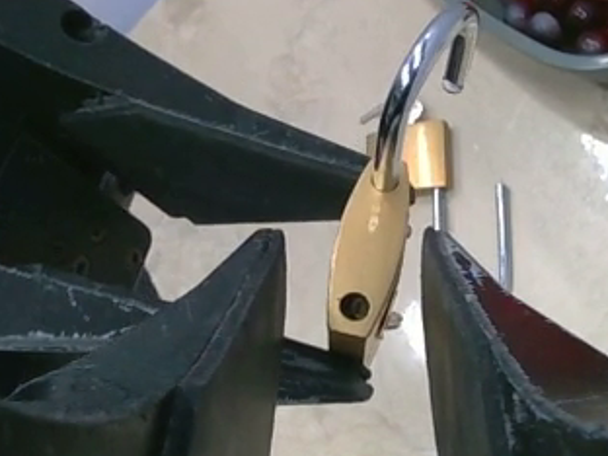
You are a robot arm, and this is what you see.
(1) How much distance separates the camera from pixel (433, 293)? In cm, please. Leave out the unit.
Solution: 11.9
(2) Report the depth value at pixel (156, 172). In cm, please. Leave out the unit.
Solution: 18.5
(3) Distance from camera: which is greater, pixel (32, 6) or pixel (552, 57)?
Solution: pixel (552, 57)
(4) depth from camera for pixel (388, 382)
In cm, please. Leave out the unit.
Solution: 46.7
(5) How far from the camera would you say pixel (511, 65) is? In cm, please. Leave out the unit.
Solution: 47.4
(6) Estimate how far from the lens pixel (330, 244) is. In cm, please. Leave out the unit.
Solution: 51.9
